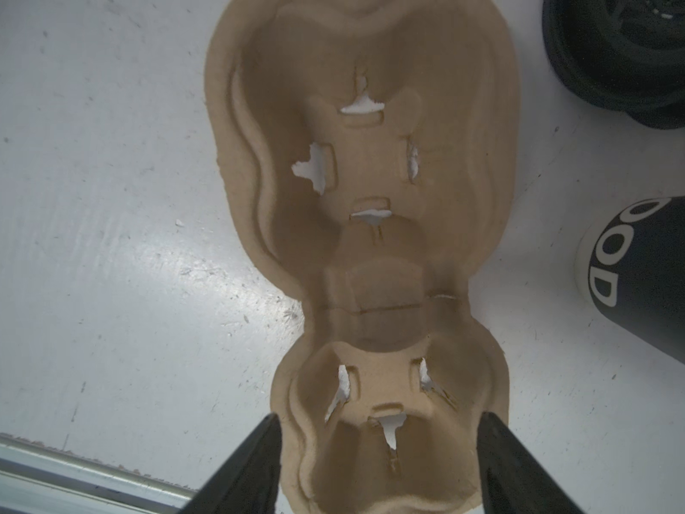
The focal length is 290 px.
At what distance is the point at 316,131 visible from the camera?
13.7 cm

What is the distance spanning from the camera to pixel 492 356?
4.22 inches

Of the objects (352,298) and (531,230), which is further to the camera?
(531,230)

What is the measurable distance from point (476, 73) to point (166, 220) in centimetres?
14.9

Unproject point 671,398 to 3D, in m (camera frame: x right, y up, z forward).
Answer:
(0.221, -0.089, 0.167)

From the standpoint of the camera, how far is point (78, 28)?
13.8cm

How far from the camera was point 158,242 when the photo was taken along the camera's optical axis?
0.152 m

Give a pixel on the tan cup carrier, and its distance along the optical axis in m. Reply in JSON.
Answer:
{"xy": [360, 249], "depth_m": 0.119}

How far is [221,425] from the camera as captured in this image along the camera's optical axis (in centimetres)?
17.0

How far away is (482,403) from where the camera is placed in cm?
10.9

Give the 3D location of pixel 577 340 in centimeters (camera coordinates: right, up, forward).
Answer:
(14.4, -4.8, 16.0)

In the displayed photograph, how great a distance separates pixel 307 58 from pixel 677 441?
1.045 ft

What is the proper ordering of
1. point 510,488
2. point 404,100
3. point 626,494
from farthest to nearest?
point 626,494, point 404,100, point 510,488

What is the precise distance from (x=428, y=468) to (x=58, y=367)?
0.196 m

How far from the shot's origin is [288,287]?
0.111 meters

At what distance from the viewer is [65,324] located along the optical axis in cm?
16.0

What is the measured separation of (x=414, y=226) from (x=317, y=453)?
0.103 metres

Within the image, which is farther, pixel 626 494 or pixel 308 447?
pixel 626 494
